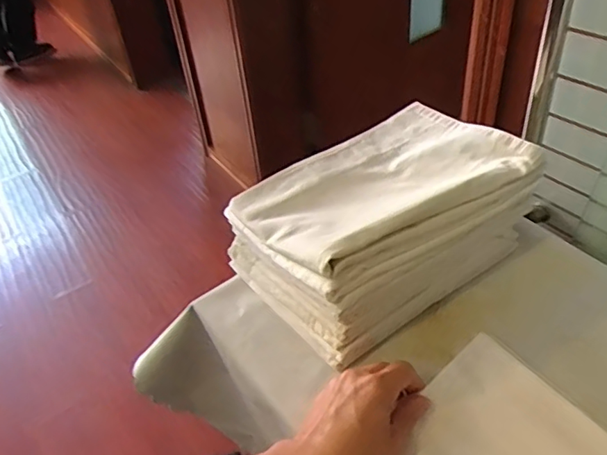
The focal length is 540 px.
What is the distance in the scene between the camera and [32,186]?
2035mm

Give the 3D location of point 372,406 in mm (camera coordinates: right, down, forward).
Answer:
(55, 142, 428)

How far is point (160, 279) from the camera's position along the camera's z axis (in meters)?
1.505

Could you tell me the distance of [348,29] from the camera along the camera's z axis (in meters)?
1.716

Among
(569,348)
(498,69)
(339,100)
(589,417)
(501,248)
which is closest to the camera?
(589,417)

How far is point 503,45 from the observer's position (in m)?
0.761

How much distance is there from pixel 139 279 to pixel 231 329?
1.013 meters

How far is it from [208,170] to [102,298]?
79.0cm

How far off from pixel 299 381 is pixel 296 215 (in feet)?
0.549

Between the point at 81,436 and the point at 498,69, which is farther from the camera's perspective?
the point at 81,436

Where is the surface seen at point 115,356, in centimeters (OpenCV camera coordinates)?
(-49.1, 33.7, 141.0)

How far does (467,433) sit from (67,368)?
1238 millimetres

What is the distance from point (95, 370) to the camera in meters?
1.389

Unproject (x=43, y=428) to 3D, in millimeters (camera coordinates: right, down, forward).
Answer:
(-639, 494, 1326)

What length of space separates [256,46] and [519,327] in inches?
51.61

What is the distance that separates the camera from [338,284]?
0.466m

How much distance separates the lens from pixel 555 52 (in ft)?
1.871

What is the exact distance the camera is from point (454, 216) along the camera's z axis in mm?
512

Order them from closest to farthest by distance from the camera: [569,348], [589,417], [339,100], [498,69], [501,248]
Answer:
[589,417] → [569,348] → [501,248] → [498,69] → [339,100]

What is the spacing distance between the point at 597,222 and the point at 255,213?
16.37 inches

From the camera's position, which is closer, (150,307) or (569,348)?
(569,348)

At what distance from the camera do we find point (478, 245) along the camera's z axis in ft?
1.866
